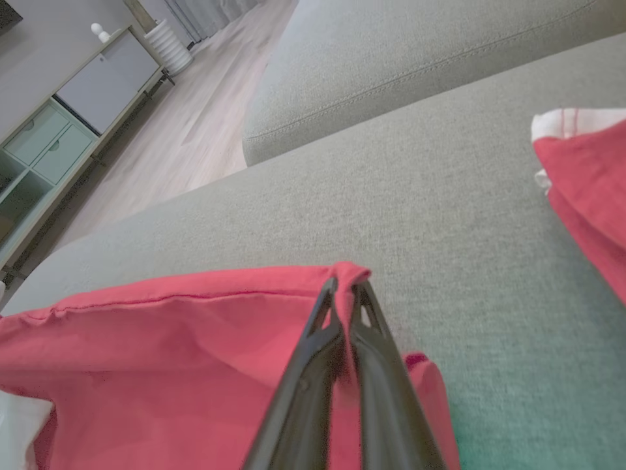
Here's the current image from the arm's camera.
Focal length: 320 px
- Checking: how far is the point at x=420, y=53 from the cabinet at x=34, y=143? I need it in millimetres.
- about 2240 mm
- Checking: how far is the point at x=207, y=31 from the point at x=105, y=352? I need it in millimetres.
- about 4061 mm
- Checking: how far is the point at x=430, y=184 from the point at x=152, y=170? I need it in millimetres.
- about 1869 mm
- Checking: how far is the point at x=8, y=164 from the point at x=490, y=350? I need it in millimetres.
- about 2386 mm
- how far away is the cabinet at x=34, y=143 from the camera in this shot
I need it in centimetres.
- about 188.5 cm
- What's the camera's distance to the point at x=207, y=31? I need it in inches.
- about 138.0 in
